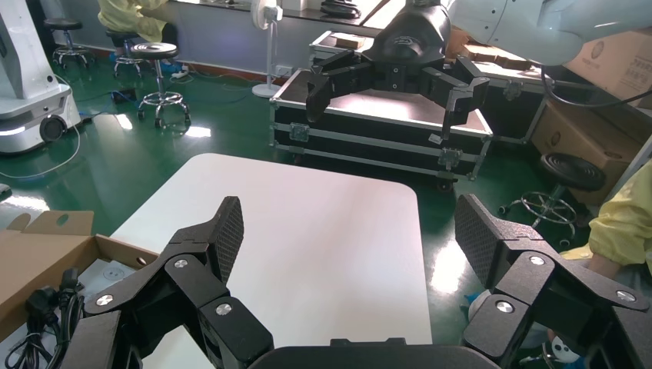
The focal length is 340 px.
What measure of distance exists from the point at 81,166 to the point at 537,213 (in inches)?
103.33

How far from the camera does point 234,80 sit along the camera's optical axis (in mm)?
3297

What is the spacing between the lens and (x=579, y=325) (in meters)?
0.097

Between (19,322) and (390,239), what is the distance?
22.89 inches

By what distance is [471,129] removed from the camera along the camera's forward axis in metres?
1.738

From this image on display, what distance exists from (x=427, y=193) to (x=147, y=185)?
1.619 metres

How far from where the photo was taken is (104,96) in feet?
9.052

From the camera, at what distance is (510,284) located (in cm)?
9.2

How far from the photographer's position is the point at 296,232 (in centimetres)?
64.8

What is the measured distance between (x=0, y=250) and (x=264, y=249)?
419mm

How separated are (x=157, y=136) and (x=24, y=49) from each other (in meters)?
0.780

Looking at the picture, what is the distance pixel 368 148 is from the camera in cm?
187.4

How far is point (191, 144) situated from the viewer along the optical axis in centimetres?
221.3

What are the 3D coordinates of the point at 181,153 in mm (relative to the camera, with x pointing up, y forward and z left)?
(224, 2121, 920)

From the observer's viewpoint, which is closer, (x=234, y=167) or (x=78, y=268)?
(x=78, y=268)

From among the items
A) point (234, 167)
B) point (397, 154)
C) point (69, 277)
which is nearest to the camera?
point (69, 277)

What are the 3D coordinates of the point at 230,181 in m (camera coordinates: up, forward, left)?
(0.017, 0.772, 0.222)

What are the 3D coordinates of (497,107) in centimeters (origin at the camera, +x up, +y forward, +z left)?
(61.9, 253.1, -129.8)

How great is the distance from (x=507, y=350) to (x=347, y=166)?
6.434 feet

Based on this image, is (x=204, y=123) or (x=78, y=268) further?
(x=204, y=123)

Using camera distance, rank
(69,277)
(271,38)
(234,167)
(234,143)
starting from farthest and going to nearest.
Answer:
(271,38)
(234,143)
(234,167)
(69,277)

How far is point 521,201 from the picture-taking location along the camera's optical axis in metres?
1.963

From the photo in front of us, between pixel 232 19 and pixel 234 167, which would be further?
pixel 232 19
